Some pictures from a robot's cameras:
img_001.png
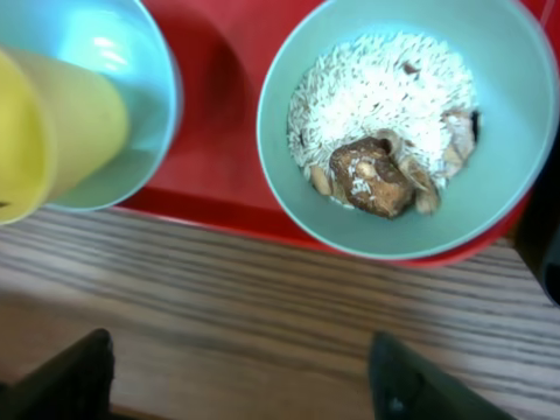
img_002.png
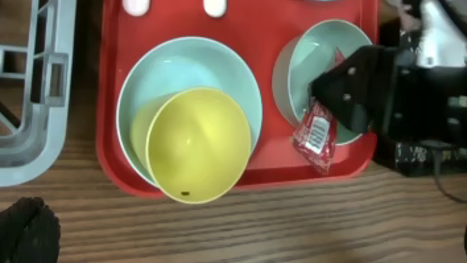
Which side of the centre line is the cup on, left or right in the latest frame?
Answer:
right
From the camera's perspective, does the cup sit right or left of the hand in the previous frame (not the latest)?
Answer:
left
